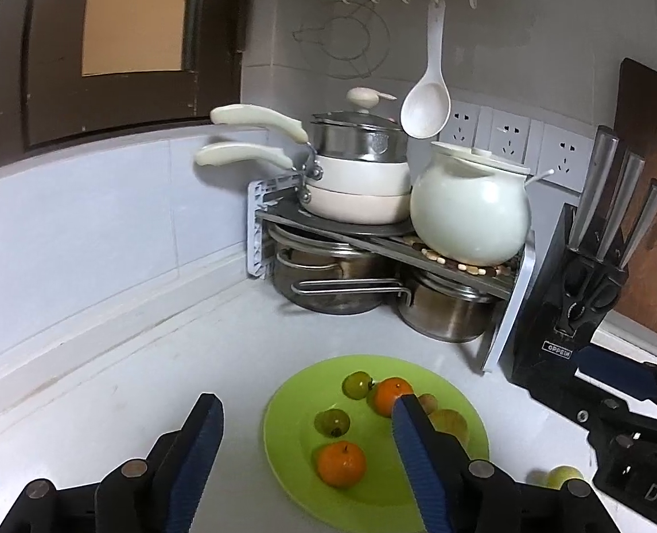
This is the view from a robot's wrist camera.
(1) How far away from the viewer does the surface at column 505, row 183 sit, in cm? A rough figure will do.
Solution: 35cm.
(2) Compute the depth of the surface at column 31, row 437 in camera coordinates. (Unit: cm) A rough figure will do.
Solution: 24cm.
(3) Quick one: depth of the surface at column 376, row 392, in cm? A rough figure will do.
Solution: 34cm.
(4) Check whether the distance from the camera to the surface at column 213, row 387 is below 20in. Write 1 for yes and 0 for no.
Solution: 1
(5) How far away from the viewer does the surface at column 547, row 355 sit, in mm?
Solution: 371mm.
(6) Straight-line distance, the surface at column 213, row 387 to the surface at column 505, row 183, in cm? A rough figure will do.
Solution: 39cm.
